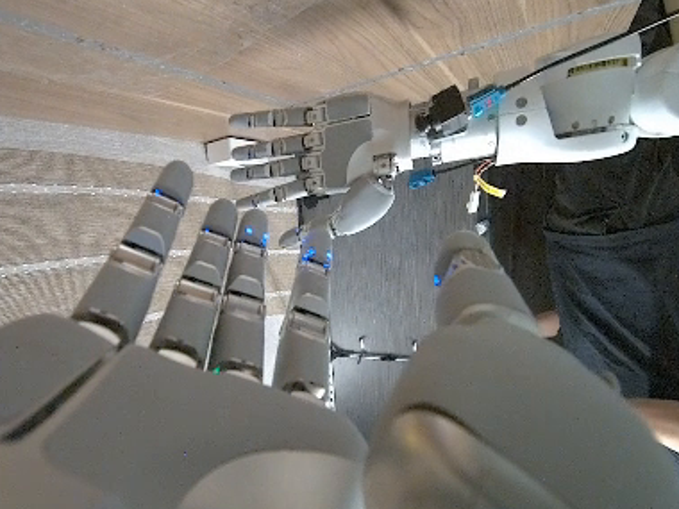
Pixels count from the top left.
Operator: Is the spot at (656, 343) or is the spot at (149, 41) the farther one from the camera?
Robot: The spot at (656, 343)
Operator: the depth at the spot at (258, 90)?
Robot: 24.5 inches
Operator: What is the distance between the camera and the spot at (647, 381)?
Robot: 49.7 inches
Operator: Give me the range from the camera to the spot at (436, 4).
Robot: 18.2 inches
